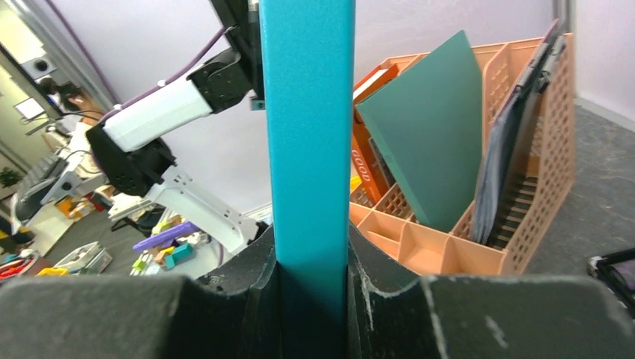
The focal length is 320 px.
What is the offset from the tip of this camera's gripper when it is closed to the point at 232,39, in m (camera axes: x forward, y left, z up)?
(0.207, 0.091, 0.174)

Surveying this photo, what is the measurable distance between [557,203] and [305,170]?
2.029ft

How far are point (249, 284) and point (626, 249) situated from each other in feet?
2.055

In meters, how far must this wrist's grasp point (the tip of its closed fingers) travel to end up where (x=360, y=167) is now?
0.516

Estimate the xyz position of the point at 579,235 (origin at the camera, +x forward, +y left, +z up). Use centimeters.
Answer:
(50.2, -41.2, -8.7)

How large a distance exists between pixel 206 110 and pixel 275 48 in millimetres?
374

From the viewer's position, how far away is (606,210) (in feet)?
1.687

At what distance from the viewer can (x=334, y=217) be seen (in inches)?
3.47

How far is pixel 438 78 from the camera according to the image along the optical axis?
1.720 ft

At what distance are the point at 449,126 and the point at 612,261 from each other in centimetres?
28.4

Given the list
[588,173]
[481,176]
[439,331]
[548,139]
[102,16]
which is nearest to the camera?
[439,331]

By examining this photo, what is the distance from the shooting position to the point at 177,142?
849 millimetres

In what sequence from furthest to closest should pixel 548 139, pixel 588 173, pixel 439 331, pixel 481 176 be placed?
pixel 588 173
pixel 548 139
pixel 481 176
pixel 439 331

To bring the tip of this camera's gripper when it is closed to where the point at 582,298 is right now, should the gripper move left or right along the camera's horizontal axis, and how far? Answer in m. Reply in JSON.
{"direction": "right", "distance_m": 0.030}

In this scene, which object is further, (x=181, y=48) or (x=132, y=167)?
(x=181, y=48)

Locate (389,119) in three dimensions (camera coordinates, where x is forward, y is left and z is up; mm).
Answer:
(493, -113, 94)

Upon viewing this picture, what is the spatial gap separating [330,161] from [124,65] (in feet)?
2.655

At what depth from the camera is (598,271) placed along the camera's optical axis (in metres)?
0.419

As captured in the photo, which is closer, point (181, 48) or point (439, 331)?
point (439, 331)

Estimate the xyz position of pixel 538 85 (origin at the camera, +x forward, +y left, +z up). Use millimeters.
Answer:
(350, -243, 104)

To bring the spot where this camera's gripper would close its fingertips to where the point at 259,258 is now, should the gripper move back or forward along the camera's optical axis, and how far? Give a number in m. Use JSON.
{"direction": "back", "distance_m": 0.058}

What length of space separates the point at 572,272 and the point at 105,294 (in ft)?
1.956

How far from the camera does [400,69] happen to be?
2.207 feet

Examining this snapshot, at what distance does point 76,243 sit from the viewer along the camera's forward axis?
383.5 centimetres

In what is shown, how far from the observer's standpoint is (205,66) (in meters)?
0.379

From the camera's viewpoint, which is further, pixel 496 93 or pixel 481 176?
pixel 496 93

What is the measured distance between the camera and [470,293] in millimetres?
33
